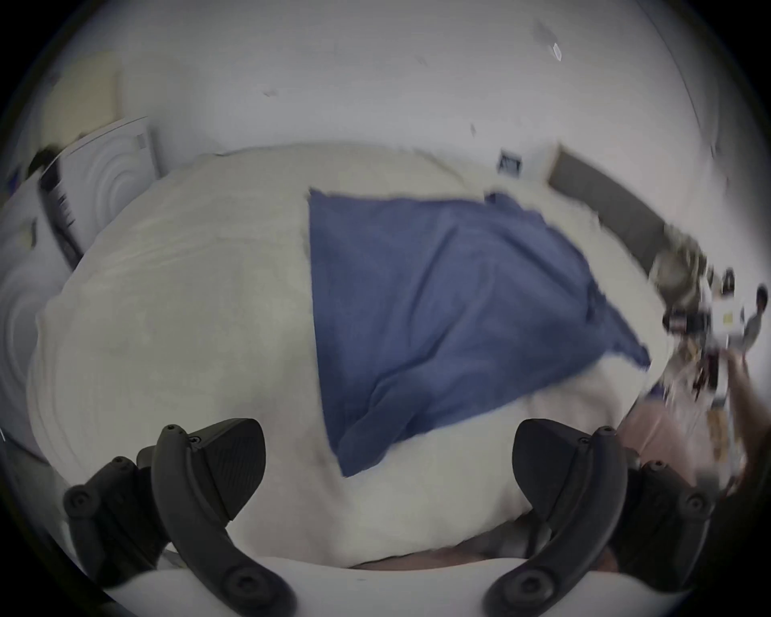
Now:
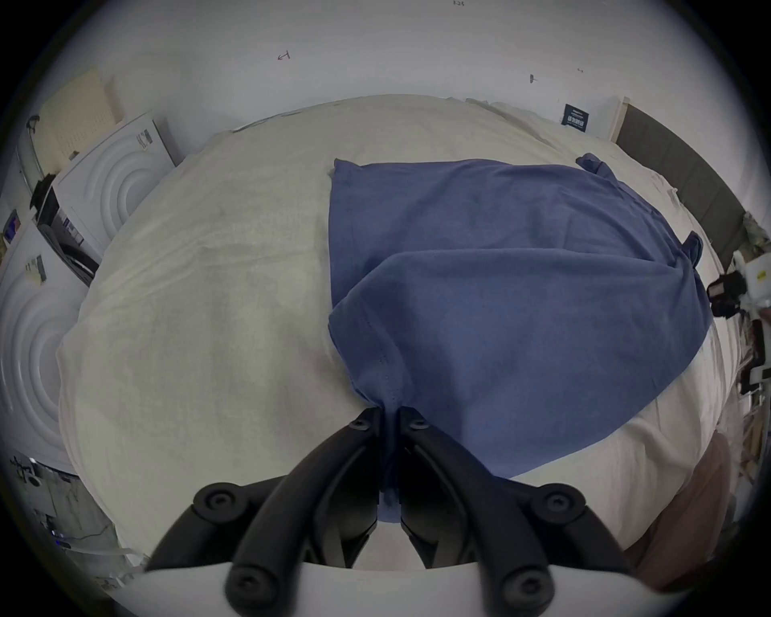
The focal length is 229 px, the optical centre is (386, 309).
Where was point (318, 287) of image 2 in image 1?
[304, 259]
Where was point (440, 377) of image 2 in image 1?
[370, 298]
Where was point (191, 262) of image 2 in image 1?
[207, 242]
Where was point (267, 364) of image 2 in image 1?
[272, 293]
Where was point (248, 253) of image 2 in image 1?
[256, 240]
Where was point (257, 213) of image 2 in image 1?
[259, 218]
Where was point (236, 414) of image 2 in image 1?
[248, 320]
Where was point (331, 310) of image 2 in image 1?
[312, 269]
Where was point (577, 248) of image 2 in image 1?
[464, 248]
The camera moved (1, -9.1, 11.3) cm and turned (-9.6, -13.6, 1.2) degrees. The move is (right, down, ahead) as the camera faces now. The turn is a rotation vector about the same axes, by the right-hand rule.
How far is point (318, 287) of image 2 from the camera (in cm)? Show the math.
Match in image 1: (304, 259)
Lens distortion: small
With the camera's turn undone = (304, 259) rotated by (9.6, 13.6, -1.2) degrees = (358, 222)
Parallax in y = 222 - 287 = -65 px
Pixels from centre = 222 - 309 = -87 px
Depth = (focal length * move down - pixels from centre * move ahead) / parallax = (229 * (-9.1) - (-87) * 11.3) / (-65) = (-2083.9 - (-983.1)) / (-65) = -1100.8 / (-65) = 16.9 cm
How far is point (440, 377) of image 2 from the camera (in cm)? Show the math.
Match in image 1: (370, 298)
Lens distortion: small
With the camera's turn undone = (370, 298) rotated by (9.6, 13.6, -1.2) degrees = (424, 258)
Parallax in y = 258 - 377 = -119 px
Pixels from centre = 258 - 309 = -51 px
Depth = (focal length * move down - pixels from centre * move ahead) / parallax = (229 * (-9.1) - (-51) * 11.3) / (-119) = (-2083.9 - (-576.3)) / (-119) = -1507.6 / (-119) = 12.7 cm
